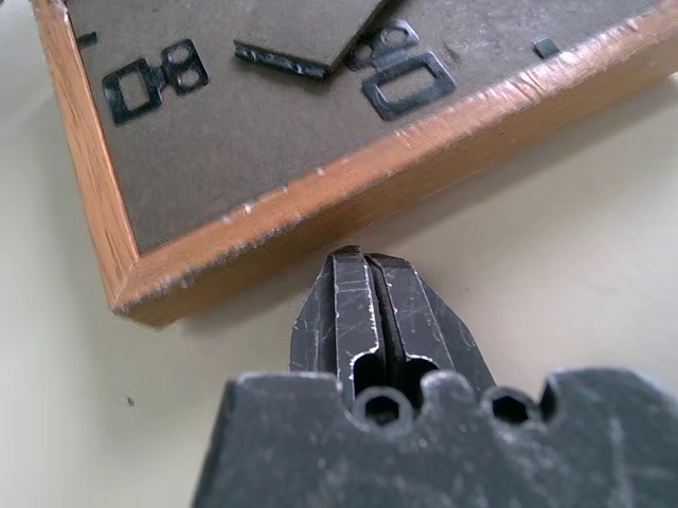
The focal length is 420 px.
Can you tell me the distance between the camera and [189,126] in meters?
0.11

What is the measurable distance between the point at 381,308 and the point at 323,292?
0.01 m

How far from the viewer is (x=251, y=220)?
0.10 m

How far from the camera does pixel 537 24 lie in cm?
10.8

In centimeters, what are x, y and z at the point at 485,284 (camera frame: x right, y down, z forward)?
(4.0, 0.8, 10.9)

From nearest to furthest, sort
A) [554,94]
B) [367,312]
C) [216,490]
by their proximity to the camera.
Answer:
1. [216,490]
2. [367,312]
3. [554,94]

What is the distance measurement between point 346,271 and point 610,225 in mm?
76

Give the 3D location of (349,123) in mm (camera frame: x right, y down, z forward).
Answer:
(4, -33, 105)

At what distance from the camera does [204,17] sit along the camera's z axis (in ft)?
0.42

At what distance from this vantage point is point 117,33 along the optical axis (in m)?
0.13

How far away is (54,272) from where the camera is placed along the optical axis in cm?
13.3

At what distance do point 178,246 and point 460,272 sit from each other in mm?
72

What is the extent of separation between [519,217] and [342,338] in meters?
0.07

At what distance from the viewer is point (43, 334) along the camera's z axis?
12.4cm

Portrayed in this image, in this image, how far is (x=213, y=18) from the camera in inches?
4.98

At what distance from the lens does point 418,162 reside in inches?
3.84

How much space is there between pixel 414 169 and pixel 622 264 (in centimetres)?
5.9

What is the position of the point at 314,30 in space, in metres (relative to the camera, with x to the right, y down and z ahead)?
(-0.005, -0.062, 0.115)

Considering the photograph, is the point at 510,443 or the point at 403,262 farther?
the point at 403,262

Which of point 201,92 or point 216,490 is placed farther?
point 201,92

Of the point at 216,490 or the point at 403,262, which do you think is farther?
the point at 403,262

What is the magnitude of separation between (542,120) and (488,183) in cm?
2.2

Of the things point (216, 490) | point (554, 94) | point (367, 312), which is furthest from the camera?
point (554, 94)
